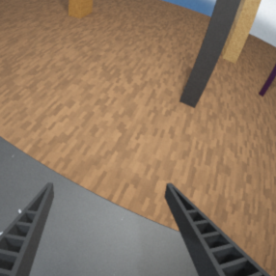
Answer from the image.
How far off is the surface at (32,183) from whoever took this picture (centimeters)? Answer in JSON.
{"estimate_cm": 27}
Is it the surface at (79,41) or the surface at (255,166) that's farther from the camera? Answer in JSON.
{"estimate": "surface at (79,41)"}
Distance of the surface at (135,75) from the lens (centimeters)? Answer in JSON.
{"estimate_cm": 174}
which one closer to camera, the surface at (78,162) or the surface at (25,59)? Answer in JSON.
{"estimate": "surface at (78,162)"}
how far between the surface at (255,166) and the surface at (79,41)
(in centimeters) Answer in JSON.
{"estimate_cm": 197}
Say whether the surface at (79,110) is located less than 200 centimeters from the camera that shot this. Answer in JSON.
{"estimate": true}
